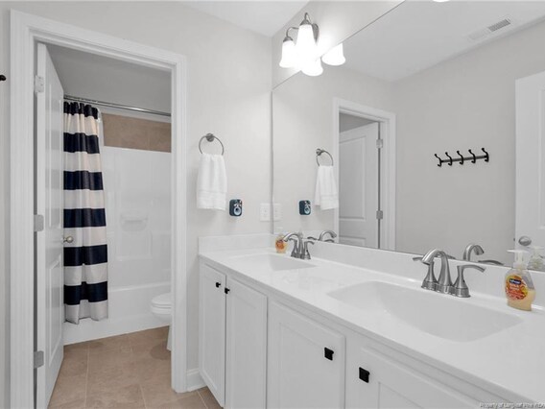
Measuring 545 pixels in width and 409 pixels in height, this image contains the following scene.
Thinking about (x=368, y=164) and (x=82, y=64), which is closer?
(x=368, y=164)

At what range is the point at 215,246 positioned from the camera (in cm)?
196

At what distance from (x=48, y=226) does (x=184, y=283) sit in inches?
31.5

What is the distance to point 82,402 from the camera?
1.75 metres

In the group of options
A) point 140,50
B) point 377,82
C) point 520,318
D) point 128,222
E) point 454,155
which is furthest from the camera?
point 128,222

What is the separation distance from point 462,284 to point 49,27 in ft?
7.12

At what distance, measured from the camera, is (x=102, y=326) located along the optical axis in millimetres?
2634

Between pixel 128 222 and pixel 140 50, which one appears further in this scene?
pixel 128 222

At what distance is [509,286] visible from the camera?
2.93ft

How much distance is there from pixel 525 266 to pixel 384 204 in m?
0.62

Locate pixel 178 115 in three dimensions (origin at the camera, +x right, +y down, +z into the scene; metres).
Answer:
(-0.57, -0.54, 1.86)

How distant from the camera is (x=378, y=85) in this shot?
1.45 m

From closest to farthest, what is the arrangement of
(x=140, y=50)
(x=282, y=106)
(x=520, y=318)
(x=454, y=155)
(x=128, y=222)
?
(x=520, y=318) → (x=454, y=155) → (x=140, y=50) → (x=282, y=106) → (x=128, y=222)

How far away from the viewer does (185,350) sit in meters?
1.87

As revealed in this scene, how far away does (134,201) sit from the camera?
3002mm

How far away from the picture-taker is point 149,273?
9.88ft

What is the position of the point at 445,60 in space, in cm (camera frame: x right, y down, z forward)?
(67, -56, 117)

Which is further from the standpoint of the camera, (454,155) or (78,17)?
(78,17)

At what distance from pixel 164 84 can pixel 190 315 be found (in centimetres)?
195

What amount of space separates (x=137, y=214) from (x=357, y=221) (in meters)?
2.28

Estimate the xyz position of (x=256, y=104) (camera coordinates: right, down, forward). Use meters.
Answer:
(-0.11, -0.71, 2.16)

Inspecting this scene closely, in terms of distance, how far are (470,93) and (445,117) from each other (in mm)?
112

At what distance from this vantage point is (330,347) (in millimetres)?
858
